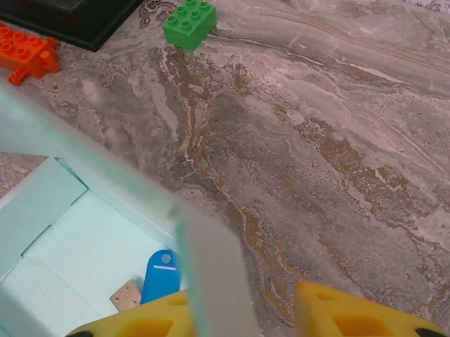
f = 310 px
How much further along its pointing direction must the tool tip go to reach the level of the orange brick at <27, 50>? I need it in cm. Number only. 22.9
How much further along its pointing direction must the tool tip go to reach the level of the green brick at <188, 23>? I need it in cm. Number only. 25.1
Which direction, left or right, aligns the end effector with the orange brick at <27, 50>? left
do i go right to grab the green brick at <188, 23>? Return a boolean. False
